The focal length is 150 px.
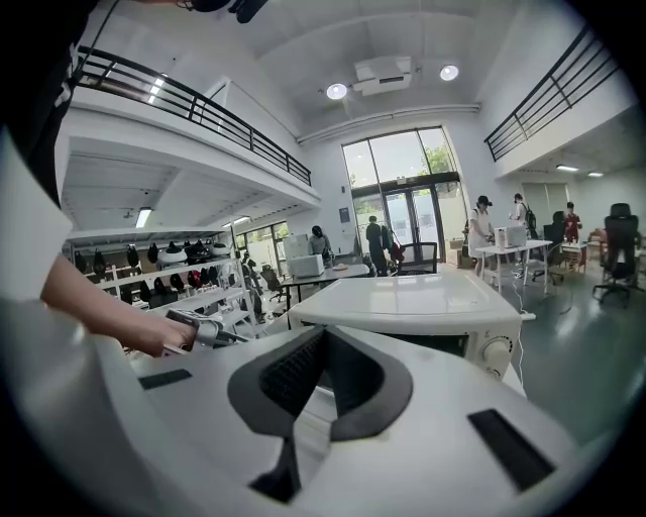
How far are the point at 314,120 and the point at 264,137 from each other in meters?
2.877

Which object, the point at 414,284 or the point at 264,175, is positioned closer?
the point at 414,284

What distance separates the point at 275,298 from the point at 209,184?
3.690 m

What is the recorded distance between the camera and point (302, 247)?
200.45 inches

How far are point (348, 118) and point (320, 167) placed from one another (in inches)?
77.54

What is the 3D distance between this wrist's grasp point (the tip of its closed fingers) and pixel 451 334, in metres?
0.225

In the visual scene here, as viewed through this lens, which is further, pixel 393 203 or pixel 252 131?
pixel 393 203

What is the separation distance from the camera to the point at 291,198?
11.951 feet

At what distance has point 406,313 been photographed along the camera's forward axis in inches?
9.20

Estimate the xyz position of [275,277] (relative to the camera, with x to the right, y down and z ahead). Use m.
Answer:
(-1.622, 0.803, 4.866)

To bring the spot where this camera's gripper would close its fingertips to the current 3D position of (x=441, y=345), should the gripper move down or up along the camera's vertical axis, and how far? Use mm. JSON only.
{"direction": "down", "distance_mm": 100}

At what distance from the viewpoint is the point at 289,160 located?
12.795 ft

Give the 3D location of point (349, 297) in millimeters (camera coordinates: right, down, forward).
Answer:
(63, 110, 365)

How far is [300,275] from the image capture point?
2.074m

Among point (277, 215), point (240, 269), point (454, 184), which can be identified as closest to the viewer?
point (240, 269)

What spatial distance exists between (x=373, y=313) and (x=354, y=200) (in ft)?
16.529

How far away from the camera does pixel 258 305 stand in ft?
11.735

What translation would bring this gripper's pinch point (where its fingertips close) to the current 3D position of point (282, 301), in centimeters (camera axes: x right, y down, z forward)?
(-121.9, 136.1, 413.7)

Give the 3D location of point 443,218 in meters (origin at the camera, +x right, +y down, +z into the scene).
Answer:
(3.702, -1.062, 3.986)

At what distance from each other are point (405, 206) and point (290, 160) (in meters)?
3.804

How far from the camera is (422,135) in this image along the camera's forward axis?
12.479 feet

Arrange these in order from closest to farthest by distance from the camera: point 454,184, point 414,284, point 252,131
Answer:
point 414,284
point 252,131
point 454,184

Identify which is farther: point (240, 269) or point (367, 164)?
point (367, 164)

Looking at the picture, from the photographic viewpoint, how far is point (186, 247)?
1.539m

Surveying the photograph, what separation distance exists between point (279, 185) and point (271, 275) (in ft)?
9.574

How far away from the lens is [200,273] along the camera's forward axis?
2058mm

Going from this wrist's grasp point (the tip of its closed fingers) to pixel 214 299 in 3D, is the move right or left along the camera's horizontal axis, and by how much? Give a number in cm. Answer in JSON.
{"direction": "left", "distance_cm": 137.0}
